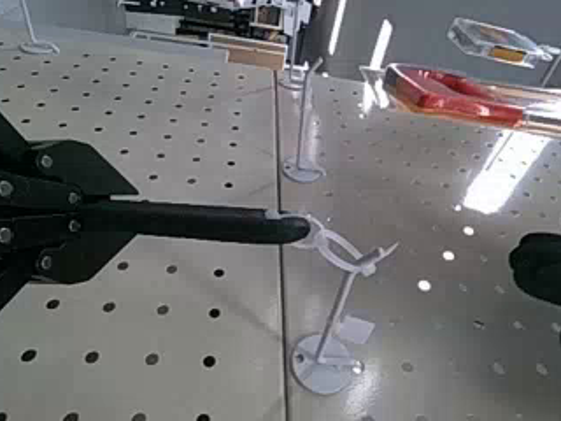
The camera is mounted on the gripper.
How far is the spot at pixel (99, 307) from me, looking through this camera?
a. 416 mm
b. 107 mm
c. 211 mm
c. 211 mm
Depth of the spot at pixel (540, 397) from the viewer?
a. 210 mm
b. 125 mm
a. 210 mm
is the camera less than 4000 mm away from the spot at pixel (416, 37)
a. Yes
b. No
a. Yes
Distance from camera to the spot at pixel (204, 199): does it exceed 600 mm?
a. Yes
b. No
b. No
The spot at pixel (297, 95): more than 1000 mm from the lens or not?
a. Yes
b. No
b. No
